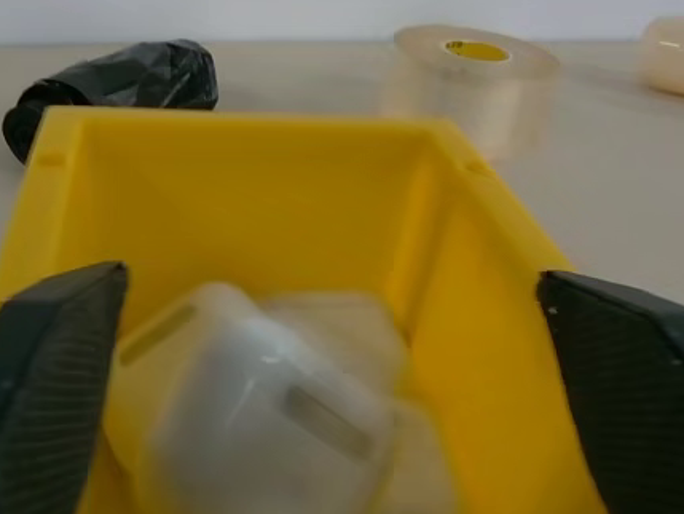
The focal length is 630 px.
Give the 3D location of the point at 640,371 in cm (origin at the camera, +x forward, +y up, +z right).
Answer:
(7.6, -1.3, 3.5)

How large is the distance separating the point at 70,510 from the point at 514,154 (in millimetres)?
342

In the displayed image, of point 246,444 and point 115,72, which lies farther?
point 115,72

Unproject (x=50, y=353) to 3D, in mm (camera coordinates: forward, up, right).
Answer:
(65, -10, -32)

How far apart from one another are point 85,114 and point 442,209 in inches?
4.15

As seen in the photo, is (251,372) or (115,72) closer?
(251,372)

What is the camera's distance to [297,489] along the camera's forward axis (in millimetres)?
131

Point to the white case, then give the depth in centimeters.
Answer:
[252,428], 13.1 centimeters

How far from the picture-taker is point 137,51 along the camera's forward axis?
320 mm

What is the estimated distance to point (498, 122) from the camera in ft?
1.173

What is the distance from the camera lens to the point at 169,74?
1.067 feet

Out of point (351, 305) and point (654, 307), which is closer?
point (654, 307)

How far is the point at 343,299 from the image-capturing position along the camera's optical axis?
0.696 feet

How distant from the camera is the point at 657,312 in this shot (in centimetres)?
7.6

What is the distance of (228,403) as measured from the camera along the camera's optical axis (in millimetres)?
131

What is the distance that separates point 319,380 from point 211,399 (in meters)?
0.025

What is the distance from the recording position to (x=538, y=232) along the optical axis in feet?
0.503

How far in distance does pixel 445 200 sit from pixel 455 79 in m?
0.187
